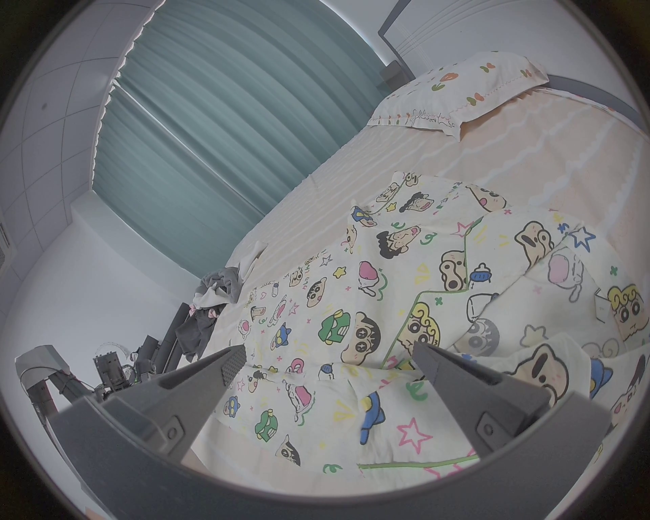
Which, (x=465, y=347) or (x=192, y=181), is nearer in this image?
(x=465, y=347)

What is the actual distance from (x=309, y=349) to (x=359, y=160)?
1.970ft

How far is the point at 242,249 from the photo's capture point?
3.888 ft

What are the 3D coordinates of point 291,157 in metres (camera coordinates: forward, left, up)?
(1.321, 0.278, 0.856)

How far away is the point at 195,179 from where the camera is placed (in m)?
1.359

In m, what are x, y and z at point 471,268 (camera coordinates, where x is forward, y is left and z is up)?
(0.127, -0.130, -0.007)

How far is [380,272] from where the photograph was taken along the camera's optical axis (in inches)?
7.84

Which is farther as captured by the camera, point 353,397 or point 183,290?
point 183,290

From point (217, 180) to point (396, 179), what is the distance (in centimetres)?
169.9

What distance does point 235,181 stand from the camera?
1426mm

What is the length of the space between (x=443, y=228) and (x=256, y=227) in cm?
142.3

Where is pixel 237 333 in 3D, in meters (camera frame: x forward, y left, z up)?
(0.386, 0.215, -0.179)

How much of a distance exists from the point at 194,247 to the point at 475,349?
2500 millimetres

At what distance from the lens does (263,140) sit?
121.5 centimetres

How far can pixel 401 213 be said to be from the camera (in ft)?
0.793

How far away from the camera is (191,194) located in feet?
4.751

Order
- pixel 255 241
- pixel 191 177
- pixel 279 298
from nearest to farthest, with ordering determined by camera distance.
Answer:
pixel 279 298
pixel 255 241
pixel 191 177

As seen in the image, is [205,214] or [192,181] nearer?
[192,181]

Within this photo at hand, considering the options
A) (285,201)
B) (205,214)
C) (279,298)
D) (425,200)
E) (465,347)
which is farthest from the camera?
(205,214)

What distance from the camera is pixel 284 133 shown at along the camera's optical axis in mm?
1194

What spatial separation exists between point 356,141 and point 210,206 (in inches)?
60.26

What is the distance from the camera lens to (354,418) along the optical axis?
0.112 meters

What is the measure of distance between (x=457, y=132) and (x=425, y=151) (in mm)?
79
